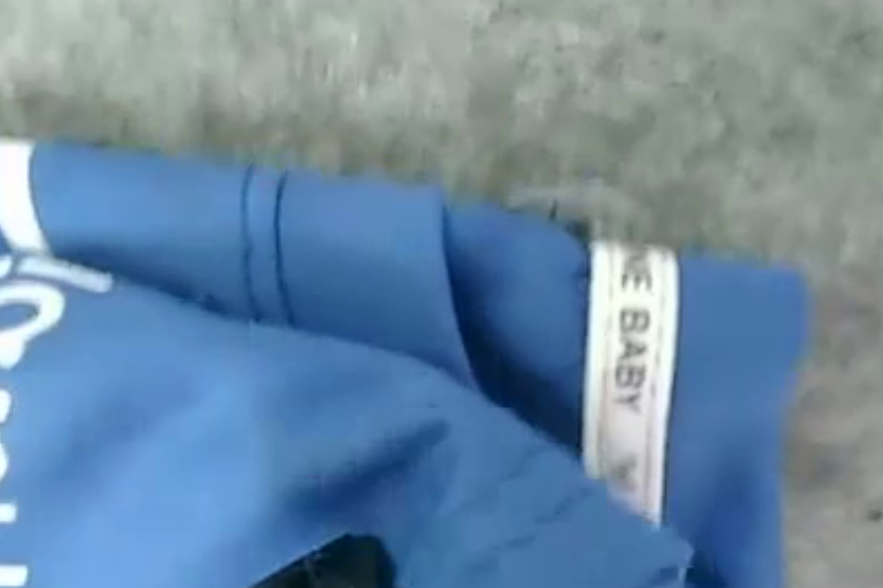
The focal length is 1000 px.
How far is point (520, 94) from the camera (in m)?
0.130
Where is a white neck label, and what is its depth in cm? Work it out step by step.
Position in the image: (629, 375)
Opposite edges: (586, 379), (673, 382)
Size in pixels = sqrt((673 - 586)**2 + (382 - 379)**2) = 87 px
Actual size ~ 1.2 cm
Depth = focal length * actual size / size in pixels = 1000 * 1.2 / 87 = 13.8 cm
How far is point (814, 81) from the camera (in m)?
0.129
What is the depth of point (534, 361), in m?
0.124
